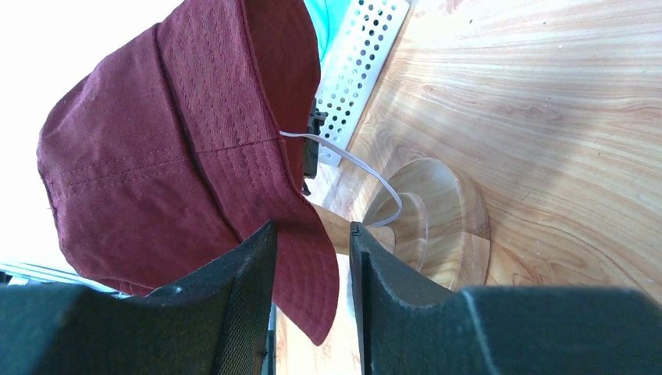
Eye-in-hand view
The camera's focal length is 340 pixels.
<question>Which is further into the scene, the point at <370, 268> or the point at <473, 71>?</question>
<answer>the point at <473, 71></answer>
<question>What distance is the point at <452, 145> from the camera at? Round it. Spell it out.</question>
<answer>eleven inches</answer>
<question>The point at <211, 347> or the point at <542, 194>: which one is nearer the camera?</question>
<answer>the point at <211, 347></answer>
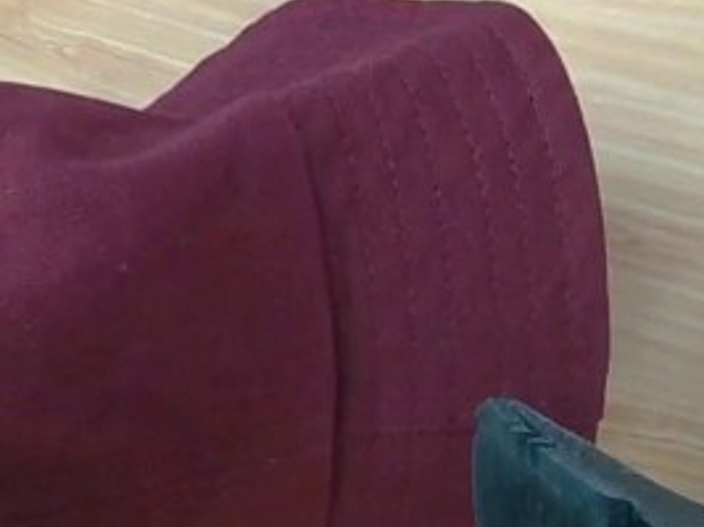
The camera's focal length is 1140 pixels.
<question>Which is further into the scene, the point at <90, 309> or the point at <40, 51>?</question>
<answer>the point at <40, 51></answer>
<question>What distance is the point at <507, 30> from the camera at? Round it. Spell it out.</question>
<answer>eight inches</answer>
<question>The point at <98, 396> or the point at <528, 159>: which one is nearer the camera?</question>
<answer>the point at <98, 396></answer>
